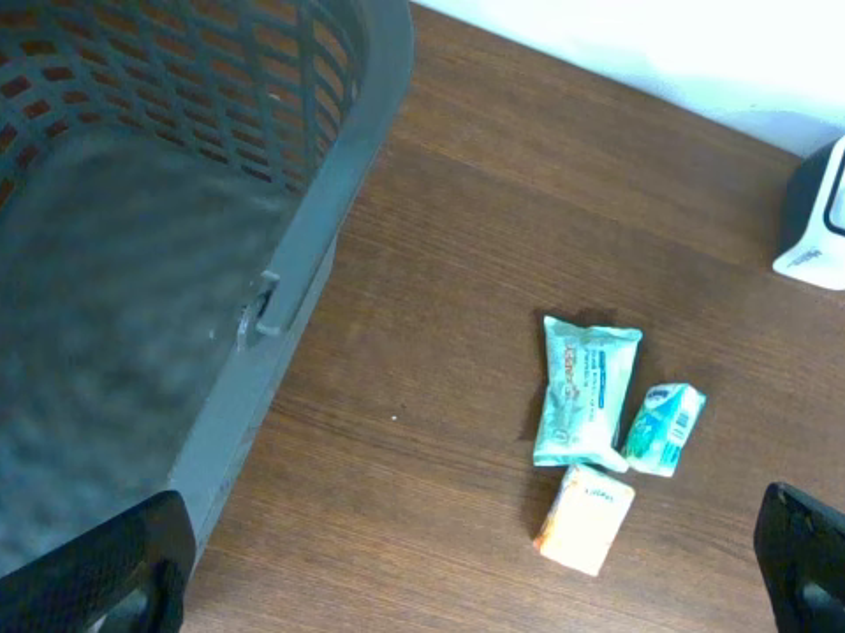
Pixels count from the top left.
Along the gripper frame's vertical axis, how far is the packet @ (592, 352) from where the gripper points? Down: 17.0 cm.
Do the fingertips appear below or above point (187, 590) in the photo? Above.
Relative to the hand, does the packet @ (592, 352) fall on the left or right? Right.
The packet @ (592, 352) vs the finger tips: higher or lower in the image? Higher.
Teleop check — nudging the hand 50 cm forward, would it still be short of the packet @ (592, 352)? no
